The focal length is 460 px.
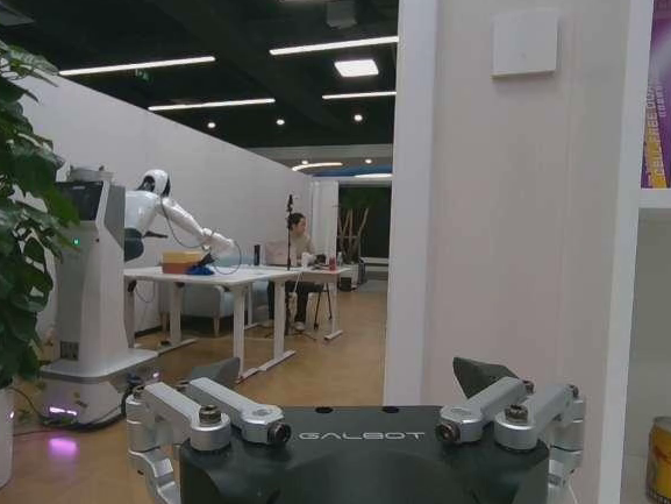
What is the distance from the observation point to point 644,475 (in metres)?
0.600

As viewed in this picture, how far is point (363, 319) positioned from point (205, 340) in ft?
7.073

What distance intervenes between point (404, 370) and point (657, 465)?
33.9cm

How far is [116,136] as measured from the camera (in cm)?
408.9

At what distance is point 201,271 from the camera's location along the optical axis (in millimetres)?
3252

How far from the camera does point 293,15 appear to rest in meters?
6.125

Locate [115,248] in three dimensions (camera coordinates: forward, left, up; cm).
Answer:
(244.0, 118.9, 1.9)

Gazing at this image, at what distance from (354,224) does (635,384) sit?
19.344 feet

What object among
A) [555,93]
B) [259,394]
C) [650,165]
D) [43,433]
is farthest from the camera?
[259,394]

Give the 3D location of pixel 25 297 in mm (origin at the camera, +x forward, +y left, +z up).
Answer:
(1758, 1224, -179)

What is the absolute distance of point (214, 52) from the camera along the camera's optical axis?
6526mm

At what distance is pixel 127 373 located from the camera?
250.4cm

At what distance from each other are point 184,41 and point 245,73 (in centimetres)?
98.6

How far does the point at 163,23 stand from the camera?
6.400 metres

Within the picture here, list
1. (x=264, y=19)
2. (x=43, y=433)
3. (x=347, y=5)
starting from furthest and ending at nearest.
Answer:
(x=264, y=19) → (x=347, y=5) → (x=43, y=433)

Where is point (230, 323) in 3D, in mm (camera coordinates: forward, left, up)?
(4933, 1138, -769)

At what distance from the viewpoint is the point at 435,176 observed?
734mm

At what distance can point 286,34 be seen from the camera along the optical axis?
20.272 ft

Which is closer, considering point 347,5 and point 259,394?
point 259,394

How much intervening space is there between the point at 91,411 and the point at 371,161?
202.15 inches

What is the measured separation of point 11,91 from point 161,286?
113.45 inches

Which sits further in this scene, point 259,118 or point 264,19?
point 259,118
